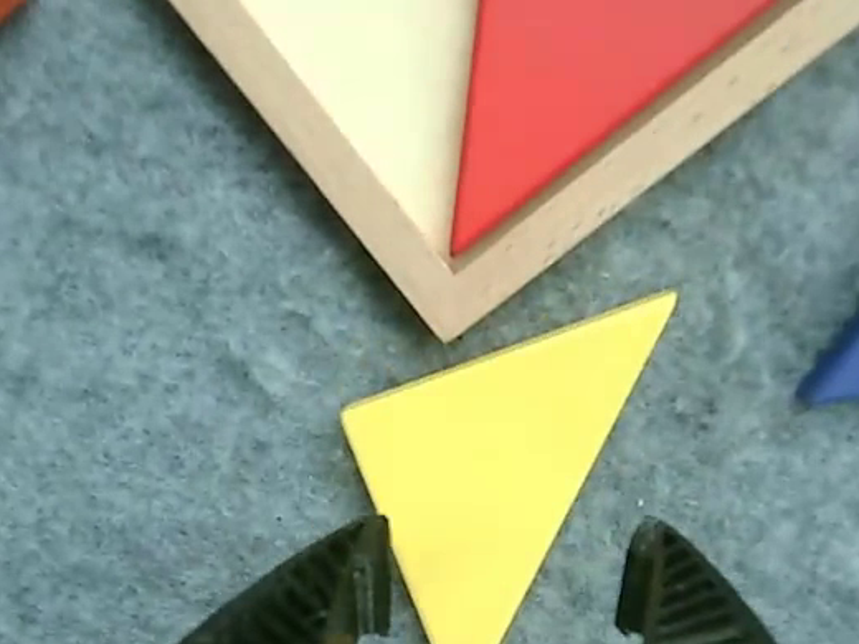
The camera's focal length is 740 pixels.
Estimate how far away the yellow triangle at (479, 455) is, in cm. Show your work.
Actual size ≈ 4.5 cm
Edges: (369, 398), (571, 503)
Apparent size = √((571 - 369)² + (503 - 398)²) = 228 px
Distance from the camera = focal length · actual size / apparent size = 740 · 4.5 / 228 = 14.6 cm
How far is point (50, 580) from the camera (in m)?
0.162
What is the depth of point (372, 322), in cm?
15.0
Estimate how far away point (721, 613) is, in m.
0.099
